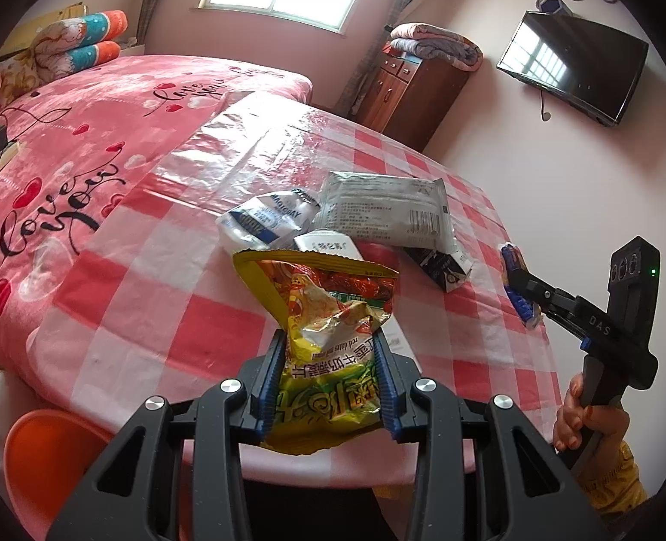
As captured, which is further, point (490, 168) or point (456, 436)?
point (490, 168)

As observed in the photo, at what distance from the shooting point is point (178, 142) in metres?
0.414

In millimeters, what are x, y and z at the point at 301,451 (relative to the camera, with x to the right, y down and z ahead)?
(-13, 78, 94)

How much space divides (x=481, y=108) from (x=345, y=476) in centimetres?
150.4

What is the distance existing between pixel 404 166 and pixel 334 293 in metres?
0.406

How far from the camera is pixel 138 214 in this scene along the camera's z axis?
0.593ft

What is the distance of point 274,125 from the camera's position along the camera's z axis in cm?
36.2

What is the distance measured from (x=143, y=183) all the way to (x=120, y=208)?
0.130ft

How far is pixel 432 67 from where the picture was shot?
3.526ft

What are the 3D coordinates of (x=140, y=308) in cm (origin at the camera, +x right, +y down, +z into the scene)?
(-12.9, 2.6, 14.2)

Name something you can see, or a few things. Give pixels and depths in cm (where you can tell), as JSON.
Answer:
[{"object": "pink cover", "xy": [75, 139]}, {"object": "crumpled yellow-green snack bag", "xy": [328, 315], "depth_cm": 10.8}, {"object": "white-blue wrapper", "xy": [268, 217], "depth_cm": 20.5}, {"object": "black-white carton", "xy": [444, 268], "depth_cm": 25.5}, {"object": "wooden cabinet", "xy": [410, 96], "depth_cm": 124.3}, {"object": "small white carton", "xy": [328, 247]}]

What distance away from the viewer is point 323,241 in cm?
21.1

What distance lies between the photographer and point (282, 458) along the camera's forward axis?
12.4 cm

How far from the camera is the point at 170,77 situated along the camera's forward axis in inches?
26.73

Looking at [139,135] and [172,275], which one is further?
[139,135]

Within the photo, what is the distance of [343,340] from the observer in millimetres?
103

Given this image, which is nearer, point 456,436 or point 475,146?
point 456,436

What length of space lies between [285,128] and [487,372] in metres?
0.431
